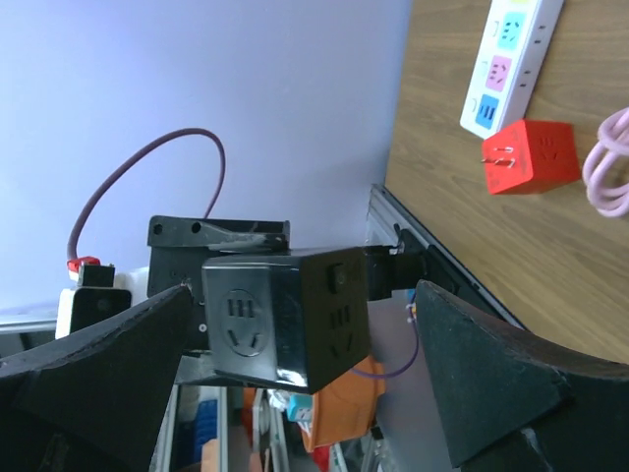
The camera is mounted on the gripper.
please estimate depth for the surface at <241, 360>
Answer in millimeters. A rough figure will do. 182 mm.
Tell me if the surface at <334, 144> is beyond 400 mm from the camera. Yes.
Find the distance between the surface at <241, 360> and the surface at <550, 314>. Answer in millimeters. A rough figure will do. 359 mm.
Who's farther from the camera here, the surface at <293, 383> or the surface at <590, 229>? The surface at <590, 229>.
